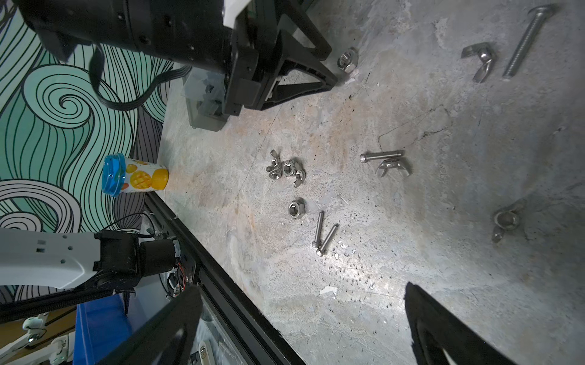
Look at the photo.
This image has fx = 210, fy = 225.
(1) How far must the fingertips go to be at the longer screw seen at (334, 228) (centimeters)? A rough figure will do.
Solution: It's 12 cm.
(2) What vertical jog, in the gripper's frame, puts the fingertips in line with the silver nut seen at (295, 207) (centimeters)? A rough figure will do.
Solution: In gripper coordinates, the vertical correction needed to align with the silver nut seen at (295, 207) is 5 cm down.
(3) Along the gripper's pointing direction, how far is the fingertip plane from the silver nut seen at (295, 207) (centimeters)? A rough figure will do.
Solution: Around 14 cm forward.
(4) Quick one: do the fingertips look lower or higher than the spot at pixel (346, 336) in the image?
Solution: The fingertips are higher in the image.
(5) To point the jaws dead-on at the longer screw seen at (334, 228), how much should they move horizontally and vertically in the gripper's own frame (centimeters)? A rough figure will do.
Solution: The gripper should go 4 cm right and 5 cm down.
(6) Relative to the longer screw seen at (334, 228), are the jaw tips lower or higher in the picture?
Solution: The jaw tips are lower in the picture.
